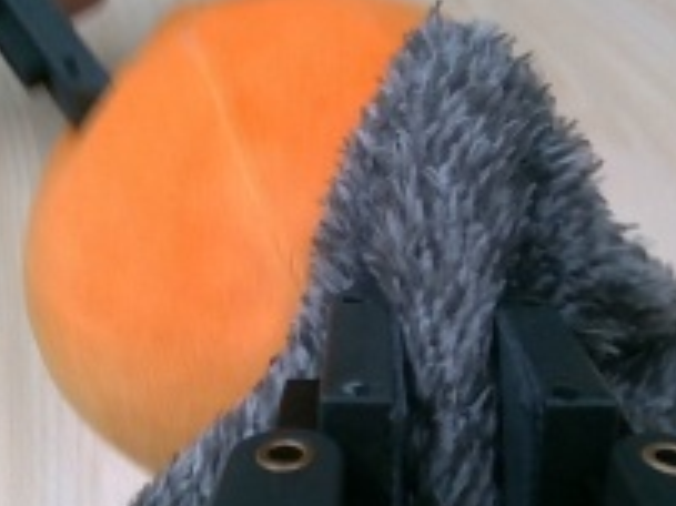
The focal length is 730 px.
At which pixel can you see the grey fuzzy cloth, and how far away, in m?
(491,238), 0.088 m

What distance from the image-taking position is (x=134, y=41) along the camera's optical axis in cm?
35.1

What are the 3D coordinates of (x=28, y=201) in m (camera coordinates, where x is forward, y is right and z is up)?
(0.279, -0.117, 0.019)

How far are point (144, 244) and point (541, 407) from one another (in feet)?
0.241

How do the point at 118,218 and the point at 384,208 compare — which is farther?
the point at 118,218

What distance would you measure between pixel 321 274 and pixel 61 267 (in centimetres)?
5.6

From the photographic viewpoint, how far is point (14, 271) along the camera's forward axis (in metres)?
0.253

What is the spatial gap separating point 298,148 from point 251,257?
0.019 metres

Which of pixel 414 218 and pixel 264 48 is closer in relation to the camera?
pixel 414 218

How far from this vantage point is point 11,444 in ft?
0.671

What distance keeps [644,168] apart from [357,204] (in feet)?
0.576

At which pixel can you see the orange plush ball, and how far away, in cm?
(194, 221), 11.5 cm

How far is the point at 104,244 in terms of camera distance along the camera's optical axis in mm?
124

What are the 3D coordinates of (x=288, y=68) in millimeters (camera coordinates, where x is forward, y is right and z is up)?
(128, -9, 32)

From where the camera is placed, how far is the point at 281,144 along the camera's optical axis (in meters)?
0.115

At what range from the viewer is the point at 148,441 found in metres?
0.124

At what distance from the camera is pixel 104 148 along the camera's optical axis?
136 mm

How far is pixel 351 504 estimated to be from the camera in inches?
2.83

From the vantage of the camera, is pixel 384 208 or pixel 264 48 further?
pixel 264 48
